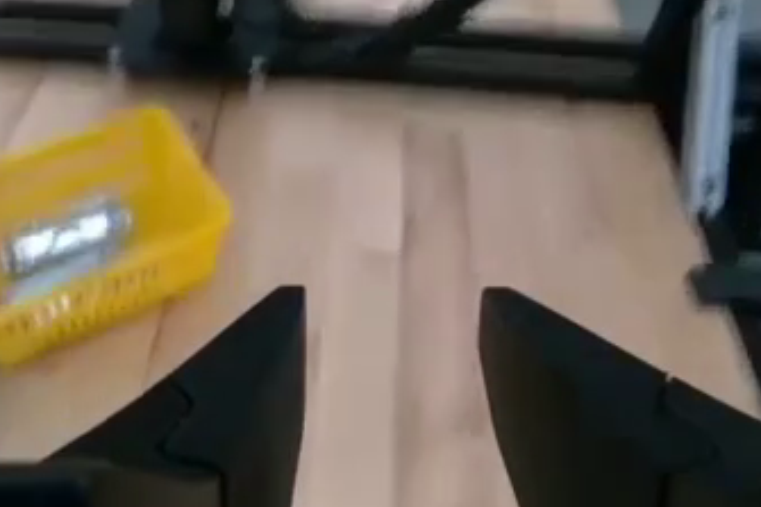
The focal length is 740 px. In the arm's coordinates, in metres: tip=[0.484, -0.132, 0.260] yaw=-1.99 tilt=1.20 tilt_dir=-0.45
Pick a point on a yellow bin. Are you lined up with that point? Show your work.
Yellow bin: pixel (130, 160)
Going straight down, the gripper lands: below the picture
Gap right in the picture ≈ -0.124 m
Gap up in the picture ≈ 0.297 m
Picture right, in the arm's axes = (cos(yaw), sin(yaw)) = (cos(-1.99), sin(-1.99)) = (-0.407, -0.913)
Picture up, in the arm's axes = (-sin(yaw), cos(yaw)) = (0.913, -0.407)
Move = gap right × picture right + gap up × picture up = -0.124 × (-0.407, -0.913) + 0.297 × (0.913, -0.407) = (0.322, -0.008) m
New position = tip + move = (0.484, -0.132) + (0.322, -0.008) = (0.806, -0.140) m
Length of the move = √(0.322² + (-0.008)²) = 0.322 m
Lined up (within 0.02 m)? 0.322 ≥ 0.02, so no
